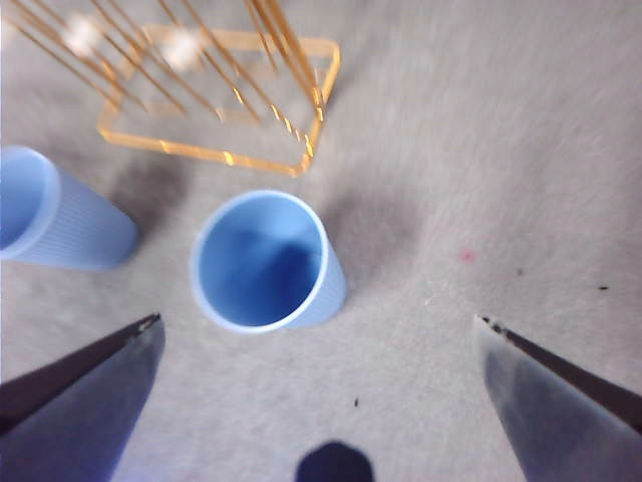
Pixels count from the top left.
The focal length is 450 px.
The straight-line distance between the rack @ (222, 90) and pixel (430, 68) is 19.3 centimeters.
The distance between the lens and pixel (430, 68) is 38.2 centimeters.
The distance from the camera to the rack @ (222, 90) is 43.1 centimeters.
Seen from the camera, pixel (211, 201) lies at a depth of 40.2 centimeters.
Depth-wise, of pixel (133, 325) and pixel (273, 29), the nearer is pixel (133, 325).
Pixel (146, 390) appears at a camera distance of 11.7 centimeters.
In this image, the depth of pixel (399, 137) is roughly 37.2 centimeters.
